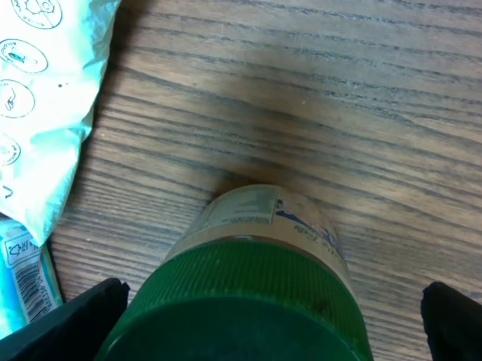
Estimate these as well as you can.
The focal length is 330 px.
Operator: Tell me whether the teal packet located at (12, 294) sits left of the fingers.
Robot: yep
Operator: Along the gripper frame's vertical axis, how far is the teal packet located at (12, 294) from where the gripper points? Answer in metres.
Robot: You'd move 0.028 m down.
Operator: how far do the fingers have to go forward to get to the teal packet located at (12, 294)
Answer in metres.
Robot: About 0.029 m along the axis.
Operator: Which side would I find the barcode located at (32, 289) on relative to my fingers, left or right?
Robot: I'm going with left.
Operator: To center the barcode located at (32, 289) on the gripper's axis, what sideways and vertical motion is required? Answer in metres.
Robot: Move 0.112 m left and 0.034 m down.
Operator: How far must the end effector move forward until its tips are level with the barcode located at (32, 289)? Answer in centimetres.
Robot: Still 3.8 cm.
